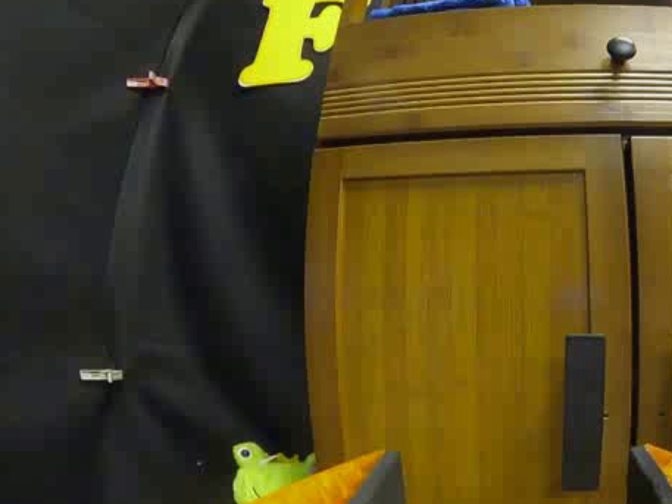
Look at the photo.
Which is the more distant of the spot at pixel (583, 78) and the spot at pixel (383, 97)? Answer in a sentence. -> Looking at the spot at pixel (583, 78) and the spot at pixel (383, 97), the one further back is the spot at pixel (383, 97).
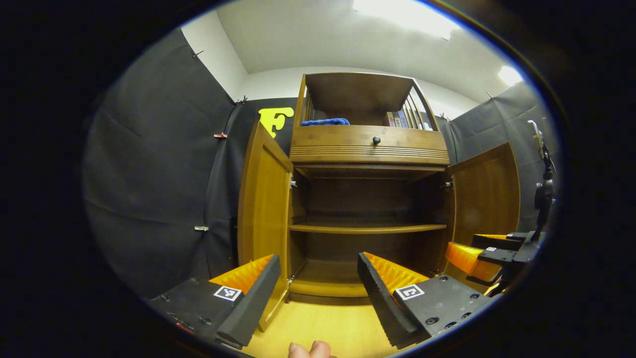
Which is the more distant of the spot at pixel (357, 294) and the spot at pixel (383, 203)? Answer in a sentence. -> Looking at the spot at pixel (357, 294) and the spot at pixel (383, 203), the one further back is the spot at pixel (383, 203).
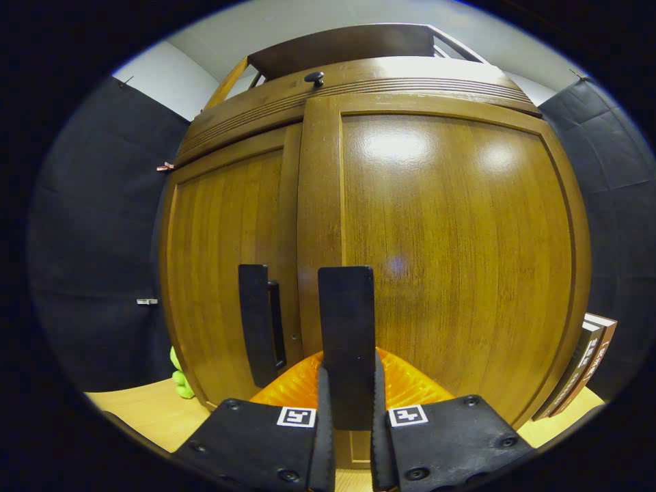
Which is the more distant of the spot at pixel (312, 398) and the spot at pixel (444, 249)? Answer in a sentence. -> Looking at the spot at pixel (312, 398) and the spot at pixel (444, 249), the one further back is the spot at pixel (444, 249).
